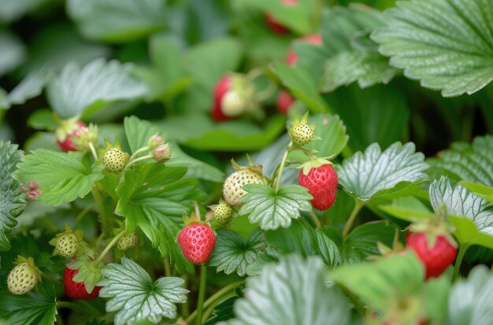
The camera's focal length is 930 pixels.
Longest visible extent of the unripe green strawberry @ (x=241, y=182)? Tell me briefly.
About 2.0 cm, I think.

Would you mind estimating how wide the small green strawberry @ (x=23, y=276) is? Tell me briefly.
1.2 cm wide.

Width across the green leaf @ (x=157, y=206), please. Answer in a sentence.
I'd estimate 3.5 cm.

I'm curious how wide the ripe red strawberry @ (x=320, y=186) is. Tell me briefly.
Maybe 1.4 cm.

